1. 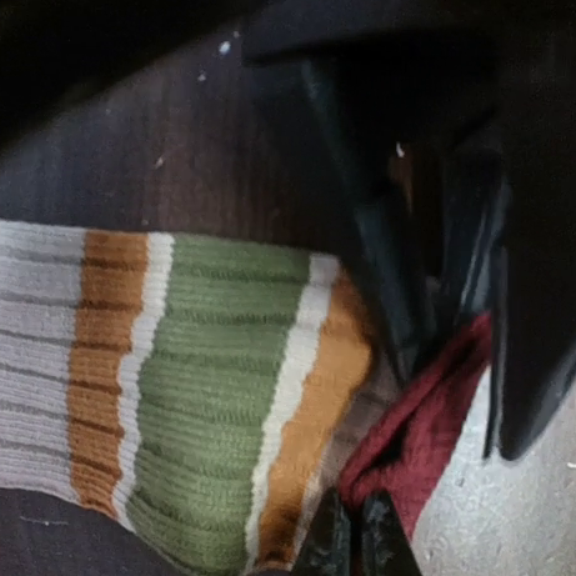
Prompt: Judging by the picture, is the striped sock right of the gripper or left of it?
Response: left

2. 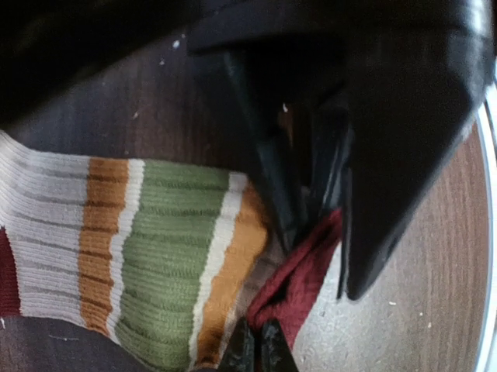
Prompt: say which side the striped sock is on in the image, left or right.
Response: left

